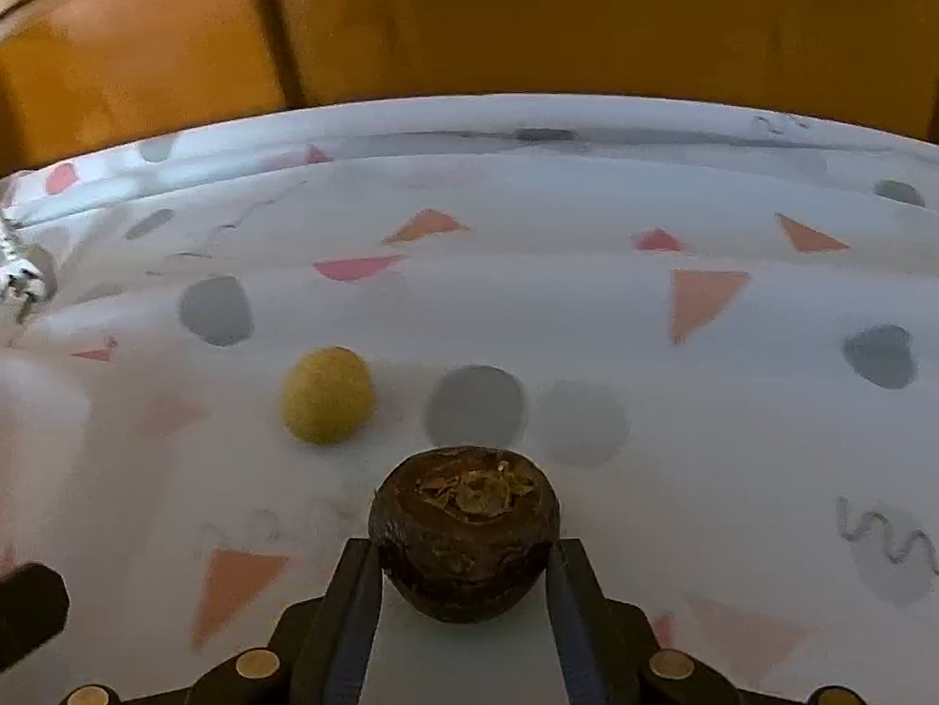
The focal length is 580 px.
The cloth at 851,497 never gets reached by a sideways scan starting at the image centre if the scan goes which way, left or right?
left
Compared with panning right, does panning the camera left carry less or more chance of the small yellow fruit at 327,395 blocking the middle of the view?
more
